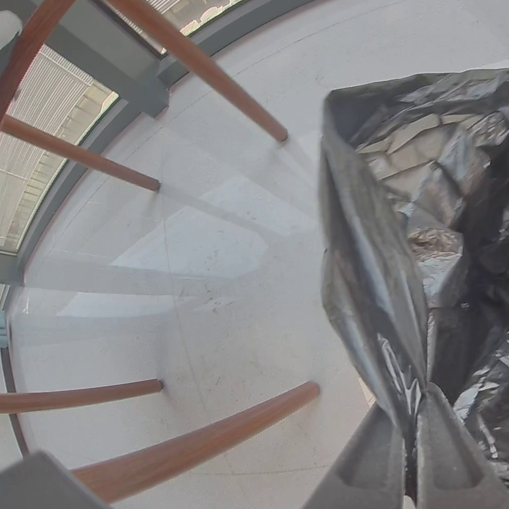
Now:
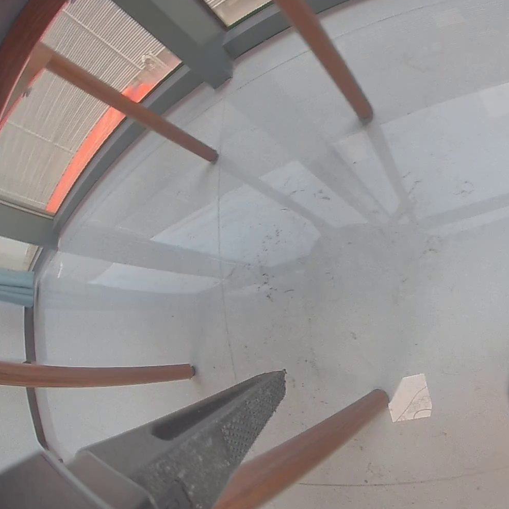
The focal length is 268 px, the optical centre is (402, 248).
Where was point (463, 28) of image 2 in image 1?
[373, 41]
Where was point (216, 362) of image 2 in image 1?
[180, 374]
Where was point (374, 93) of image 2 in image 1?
[291, 115]
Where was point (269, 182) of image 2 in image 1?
[206, 206]
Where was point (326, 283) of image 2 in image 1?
[260, 294]
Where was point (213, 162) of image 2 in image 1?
[156, 191]
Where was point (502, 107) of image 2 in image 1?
hidden
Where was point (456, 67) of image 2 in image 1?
[364, 82]
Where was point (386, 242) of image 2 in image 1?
[305, 253]
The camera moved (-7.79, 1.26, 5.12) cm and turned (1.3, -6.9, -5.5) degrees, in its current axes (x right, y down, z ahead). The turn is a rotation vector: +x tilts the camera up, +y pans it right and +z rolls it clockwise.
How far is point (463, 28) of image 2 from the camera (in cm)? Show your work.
In image 1: (373, 41)
Lens distortion: too large to triangulate
Depth ≈ 41.0 cm
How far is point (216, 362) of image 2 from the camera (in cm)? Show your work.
In image 1: (180, 374)
Lens distortion: too large to triangulate
Depth ≈ 38.5 cm
